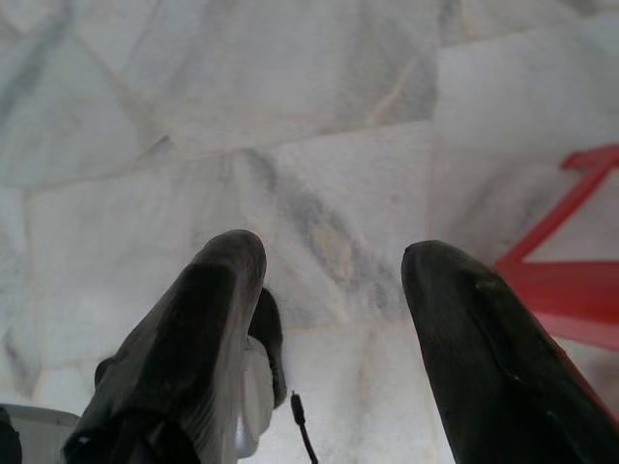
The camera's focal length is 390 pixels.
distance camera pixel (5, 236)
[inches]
27.7 in
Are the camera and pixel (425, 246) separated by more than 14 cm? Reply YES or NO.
NO
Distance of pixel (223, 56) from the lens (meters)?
0.706 m
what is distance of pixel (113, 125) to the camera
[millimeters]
708 mm
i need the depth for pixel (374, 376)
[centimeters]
63.8 cm
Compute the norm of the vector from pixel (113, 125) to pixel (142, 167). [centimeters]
10.0 cm
